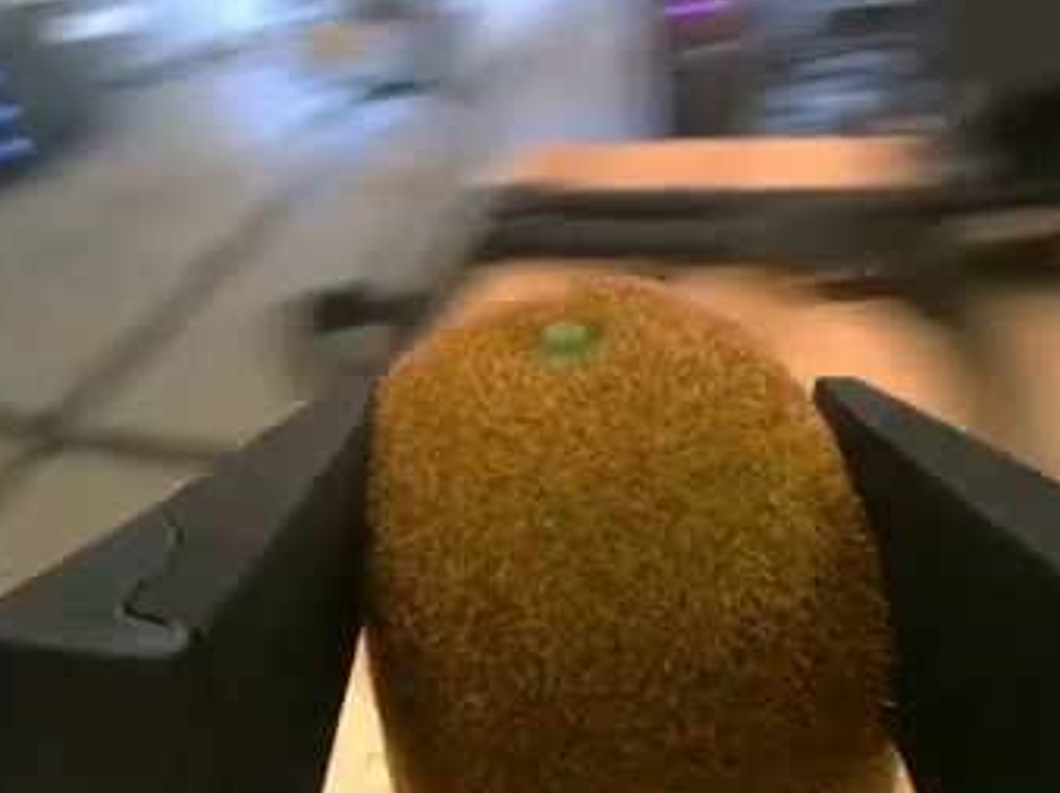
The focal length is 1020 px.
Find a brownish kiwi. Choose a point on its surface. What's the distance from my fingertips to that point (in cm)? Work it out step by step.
Where the fingertips would meet: pixel (615, 425), depth ≈ 11.0 cm
Brownish kiwi: pixel (628, 615), depth ≈ 8.1 cm
Ahead = object depth - fingertip depth = 8.1 - 11.0 = -2.9 cm
Right of the fingertips ≈ -0.2 cm
Down from the fingertips ≈ 1.0 cm
Distance = √(ahead² + right² + down²) = √((-2.9)² + (-0.2)² + 1.0²) = 3.1 cm
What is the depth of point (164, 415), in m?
2.196
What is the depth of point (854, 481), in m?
0.093
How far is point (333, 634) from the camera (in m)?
0.085
